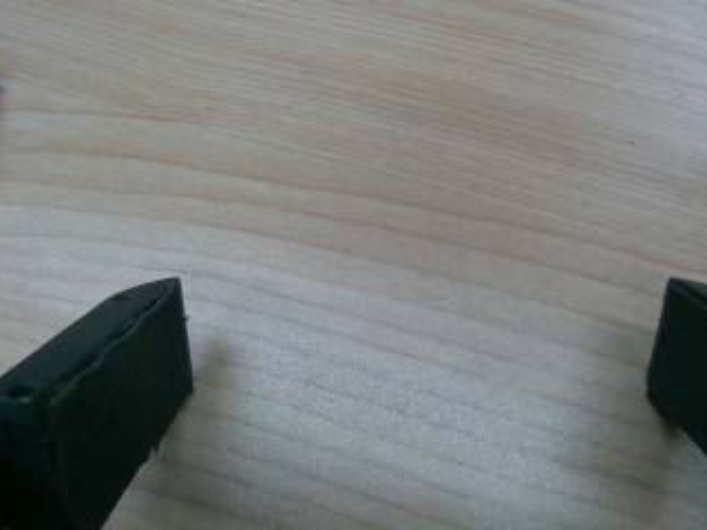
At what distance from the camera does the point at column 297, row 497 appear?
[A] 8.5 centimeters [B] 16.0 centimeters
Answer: A
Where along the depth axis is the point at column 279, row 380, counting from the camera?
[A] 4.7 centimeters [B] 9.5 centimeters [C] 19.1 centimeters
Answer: B
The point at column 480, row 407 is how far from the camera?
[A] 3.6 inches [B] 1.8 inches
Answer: A
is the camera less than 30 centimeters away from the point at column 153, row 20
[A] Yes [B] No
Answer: A
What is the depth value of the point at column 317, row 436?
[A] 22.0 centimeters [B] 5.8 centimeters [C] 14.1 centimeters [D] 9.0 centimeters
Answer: D
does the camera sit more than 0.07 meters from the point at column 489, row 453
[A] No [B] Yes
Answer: B
